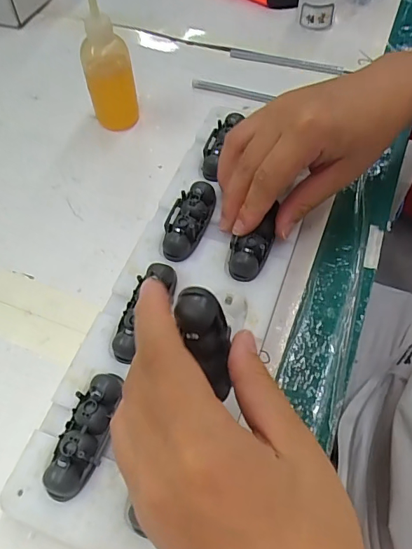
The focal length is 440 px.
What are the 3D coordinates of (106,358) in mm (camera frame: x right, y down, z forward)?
(-58, 49, 253)

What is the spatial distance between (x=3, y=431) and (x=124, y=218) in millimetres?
167

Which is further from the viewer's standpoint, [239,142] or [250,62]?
[250,62]

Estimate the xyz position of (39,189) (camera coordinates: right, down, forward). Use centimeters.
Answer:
(-13.3, -6.8, 35.0)

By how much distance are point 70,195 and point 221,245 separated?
0.448ft

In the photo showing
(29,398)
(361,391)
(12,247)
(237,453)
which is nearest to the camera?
(237,453)

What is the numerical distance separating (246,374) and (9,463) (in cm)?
15.7

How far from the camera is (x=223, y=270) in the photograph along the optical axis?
28.2cm

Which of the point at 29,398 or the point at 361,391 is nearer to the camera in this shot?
the point at 29,398

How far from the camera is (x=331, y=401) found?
256 millimetres

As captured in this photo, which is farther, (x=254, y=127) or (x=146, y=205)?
(x=146, y=205)

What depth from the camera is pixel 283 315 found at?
28.5 cm

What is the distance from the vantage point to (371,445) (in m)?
0.363

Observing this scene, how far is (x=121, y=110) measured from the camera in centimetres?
37.4

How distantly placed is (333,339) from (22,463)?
19.1 centimetres

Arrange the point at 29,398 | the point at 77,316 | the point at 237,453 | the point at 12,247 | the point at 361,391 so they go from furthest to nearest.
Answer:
the point at 361,391 > the point at 12,247 > the point at 77,316 > the point at 29,398 > the point at 237,453

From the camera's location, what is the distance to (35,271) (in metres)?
0.313

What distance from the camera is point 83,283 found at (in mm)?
306

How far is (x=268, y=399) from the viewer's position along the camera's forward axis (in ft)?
0.573

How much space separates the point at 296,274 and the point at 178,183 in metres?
0.108

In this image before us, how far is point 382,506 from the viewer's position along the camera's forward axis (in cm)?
32.8

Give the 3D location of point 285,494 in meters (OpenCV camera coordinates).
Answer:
(0.025, 0.070, 0.140)

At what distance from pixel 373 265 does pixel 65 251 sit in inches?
8.67
